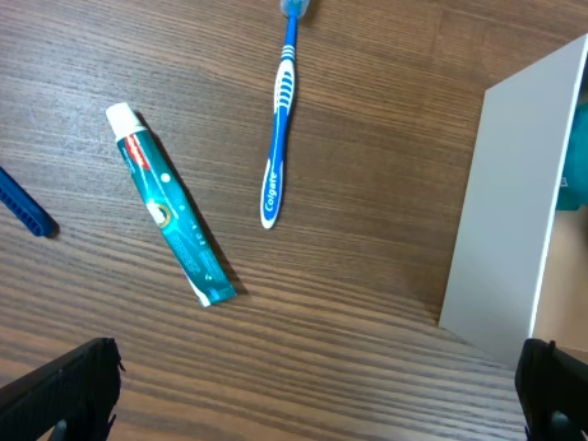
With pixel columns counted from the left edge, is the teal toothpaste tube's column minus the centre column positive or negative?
Negative.

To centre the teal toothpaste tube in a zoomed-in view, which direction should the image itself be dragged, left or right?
Right.

